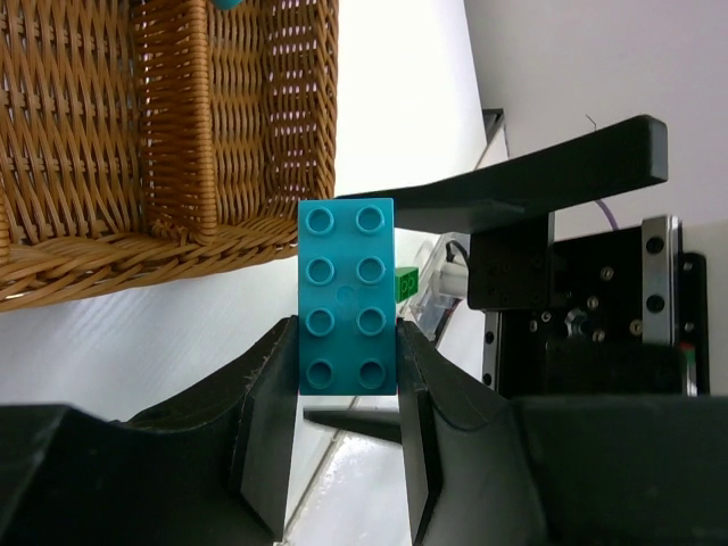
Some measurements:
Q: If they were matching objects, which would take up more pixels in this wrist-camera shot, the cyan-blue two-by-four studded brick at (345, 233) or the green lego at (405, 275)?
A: the cyan-blue two-by-four studded brick
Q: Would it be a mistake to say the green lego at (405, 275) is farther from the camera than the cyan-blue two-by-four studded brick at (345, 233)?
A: no
